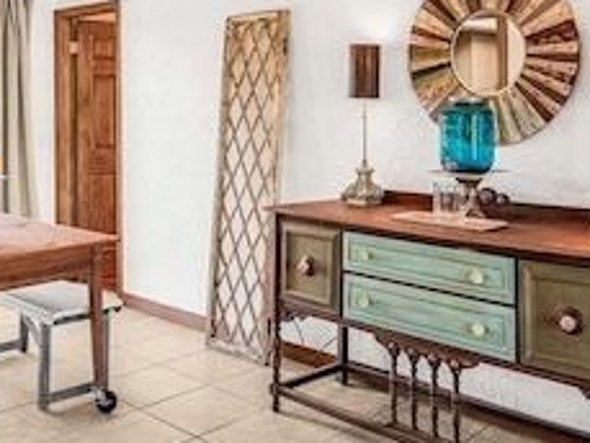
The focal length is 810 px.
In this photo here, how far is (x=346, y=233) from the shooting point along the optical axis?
126 inches

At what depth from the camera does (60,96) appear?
5.66 metres

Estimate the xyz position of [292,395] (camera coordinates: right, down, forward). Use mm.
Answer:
(-11, 709, 3527)

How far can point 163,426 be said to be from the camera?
11.5 ft

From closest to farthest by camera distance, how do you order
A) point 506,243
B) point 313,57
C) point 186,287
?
point 506,243 → point 313,57 → point 186,287

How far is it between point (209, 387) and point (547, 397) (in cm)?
153

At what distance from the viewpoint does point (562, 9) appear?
297cm

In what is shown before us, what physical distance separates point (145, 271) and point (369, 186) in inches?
84.3

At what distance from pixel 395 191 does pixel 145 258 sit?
2095 mm

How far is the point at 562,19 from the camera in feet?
9.76

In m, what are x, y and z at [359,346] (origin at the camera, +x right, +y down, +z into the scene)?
(0.30, 0.57, 3.93)

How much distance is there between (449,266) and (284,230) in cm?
84

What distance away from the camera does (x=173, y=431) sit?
3.44 meters

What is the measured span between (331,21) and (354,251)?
1.28 m

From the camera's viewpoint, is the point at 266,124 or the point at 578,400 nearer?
the point at 578,400

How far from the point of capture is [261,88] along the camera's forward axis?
4228 mm

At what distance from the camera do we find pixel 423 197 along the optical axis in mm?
3550

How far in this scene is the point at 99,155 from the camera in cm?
572

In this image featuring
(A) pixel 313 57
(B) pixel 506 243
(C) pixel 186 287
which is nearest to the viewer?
(B) pixel 506 243

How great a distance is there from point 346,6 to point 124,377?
2090 millimetres

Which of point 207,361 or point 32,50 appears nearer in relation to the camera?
point 207,361

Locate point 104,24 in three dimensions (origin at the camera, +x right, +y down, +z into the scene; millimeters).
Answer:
(-1337, -1389, 5551)

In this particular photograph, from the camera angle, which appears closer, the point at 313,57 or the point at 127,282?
the point at 313,57
